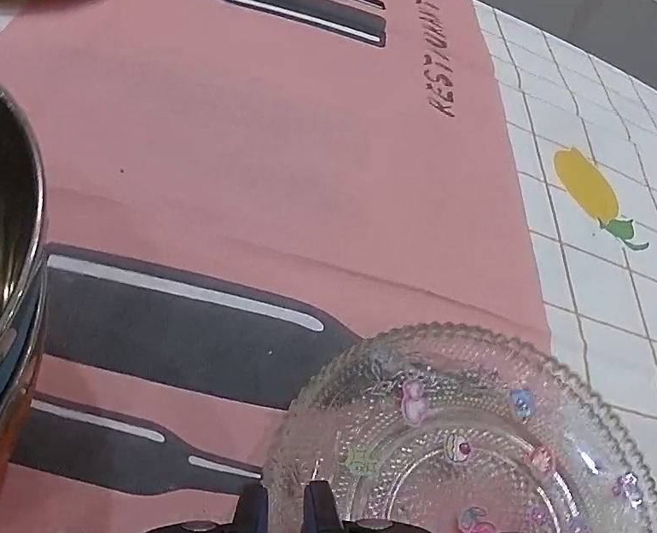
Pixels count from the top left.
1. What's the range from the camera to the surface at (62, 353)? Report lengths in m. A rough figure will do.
Around 0.19 m.
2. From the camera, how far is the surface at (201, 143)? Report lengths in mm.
275 mm.
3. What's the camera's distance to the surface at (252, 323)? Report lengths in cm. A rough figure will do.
Roughly 22 cm.
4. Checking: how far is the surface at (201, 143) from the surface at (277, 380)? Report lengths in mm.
Around 119 mm, point to point.
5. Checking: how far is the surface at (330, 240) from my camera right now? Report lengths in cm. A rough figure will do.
26 cm or so.
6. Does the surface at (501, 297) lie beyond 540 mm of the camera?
no
